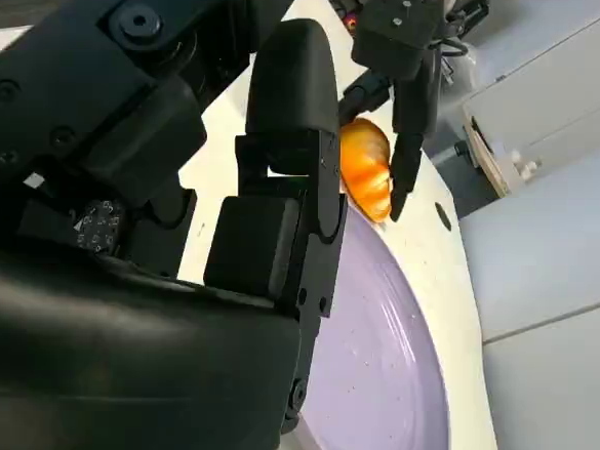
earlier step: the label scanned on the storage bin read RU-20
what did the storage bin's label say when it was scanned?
RU-20
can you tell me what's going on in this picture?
a close-up of black robot gripper parts over a pale table with a light purple plate, while another black gripper is at a shiny orange object and white cabinets show in the background.
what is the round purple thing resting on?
a pale tabletop
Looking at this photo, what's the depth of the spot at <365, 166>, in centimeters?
40.3 cm
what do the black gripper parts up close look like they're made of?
they look like black plastic, with some screws or bolts in them.
